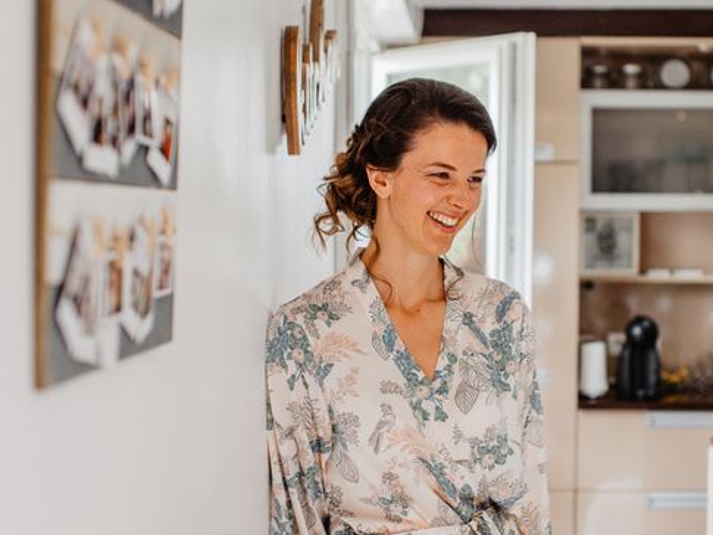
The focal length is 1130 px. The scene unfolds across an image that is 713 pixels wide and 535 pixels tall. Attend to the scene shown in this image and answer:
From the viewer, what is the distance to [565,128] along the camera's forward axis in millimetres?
4557

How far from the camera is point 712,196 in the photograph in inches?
181

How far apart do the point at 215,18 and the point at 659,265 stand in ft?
12.8

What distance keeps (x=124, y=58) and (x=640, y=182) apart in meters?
4.00

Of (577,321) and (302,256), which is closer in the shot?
(302,256)

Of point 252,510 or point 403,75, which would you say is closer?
point 252,510

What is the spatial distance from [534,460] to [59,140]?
149 cm

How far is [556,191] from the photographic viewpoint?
4.56 meters

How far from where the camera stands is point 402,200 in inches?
72.8

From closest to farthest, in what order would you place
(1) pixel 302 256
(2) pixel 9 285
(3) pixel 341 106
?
(2) pixel 9 285 < (1) pixel 302 256 < (3) pixel 341 106

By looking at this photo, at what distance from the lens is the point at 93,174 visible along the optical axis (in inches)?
31.7

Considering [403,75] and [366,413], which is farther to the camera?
[403,75]

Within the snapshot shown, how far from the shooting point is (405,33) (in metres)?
4.21

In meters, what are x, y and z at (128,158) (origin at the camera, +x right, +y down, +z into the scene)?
(-0.18, -0.09, 0.90)

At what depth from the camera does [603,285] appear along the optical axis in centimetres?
497

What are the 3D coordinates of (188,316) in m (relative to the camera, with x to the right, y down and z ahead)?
(-0.18, 0.05, 1.24)

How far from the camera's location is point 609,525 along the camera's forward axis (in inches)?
179

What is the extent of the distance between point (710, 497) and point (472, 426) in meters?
1.98

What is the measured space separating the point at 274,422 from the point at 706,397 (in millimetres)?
3168

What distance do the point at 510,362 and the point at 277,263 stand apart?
43 cm

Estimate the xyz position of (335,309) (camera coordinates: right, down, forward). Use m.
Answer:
(-0.03, 0.07, 1.87)

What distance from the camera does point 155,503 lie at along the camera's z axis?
1.09m

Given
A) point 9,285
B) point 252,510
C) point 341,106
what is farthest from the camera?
point 341,106
